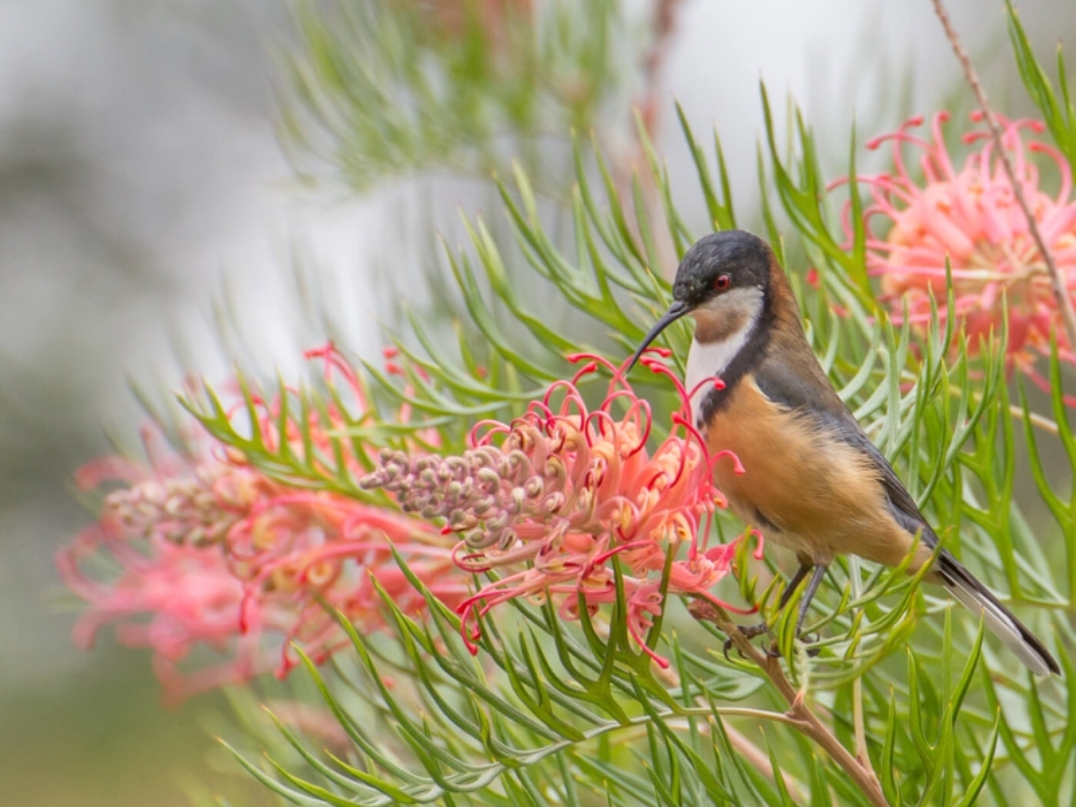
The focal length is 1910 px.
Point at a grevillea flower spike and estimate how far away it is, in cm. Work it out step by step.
Pixel: (242, 556)
Endpoints: (57, 560), (448, 552)
Span in the image = √((448 - 57)² + (560 - 552)²) = 391 px
Actual span ≈ 10.1 cm
Depth = focal length · actual span / span in the image = 1910 · 10.1 / 391 = 49.3 cm
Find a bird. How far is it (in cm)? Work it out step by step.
Pixel: (802, 436)
Endpoints: (677, 271), (1036, 674)
Span in the image = √((1036 - 677)² + (674 - 271)²) = 540 px
Actual span ≈ 13.2 cm
Depth = focal length · actual span / span in the image = 1910 · 13.2 / 540 = 46.7 cm
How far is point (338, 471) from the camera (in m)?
0.481
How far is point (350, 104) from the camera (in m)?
0.657
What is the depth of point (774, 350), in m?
0.495
